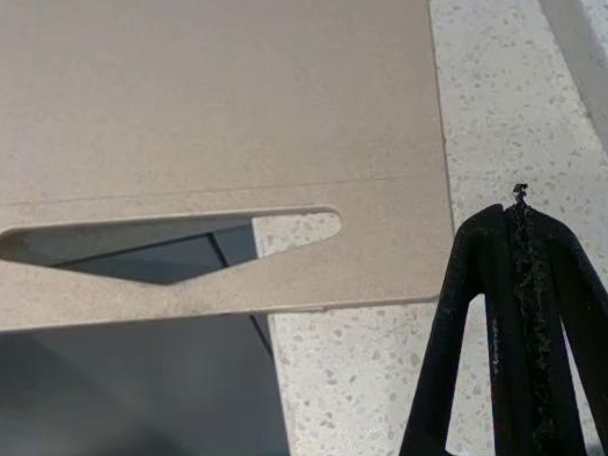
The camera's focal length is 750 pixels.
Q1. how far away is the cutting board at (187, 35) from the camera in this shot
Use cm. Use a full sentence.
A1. The distance from the camera to the cutting board at (187, 35) is 40.9 cm.

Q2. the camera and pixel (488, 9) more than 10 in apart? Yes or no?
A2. Yes

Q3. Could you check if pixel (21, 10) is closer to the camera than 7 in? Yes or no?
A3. No

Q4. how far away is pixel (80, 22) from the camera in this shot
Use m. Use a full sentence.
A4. The distance from the camera to pixel (80, 22) is 0.421 m.

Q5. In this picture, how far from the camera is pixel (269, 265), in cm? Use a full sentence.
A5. From the viewpoint of this photo, pixel (269, 265) is 33.1 cm away.

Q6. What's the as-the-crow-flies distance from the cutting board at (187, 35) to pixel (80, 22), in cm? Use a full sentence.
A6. The cutting board at (187, 35) and pixel (80, 22) sit about 5.7 cm from each other.

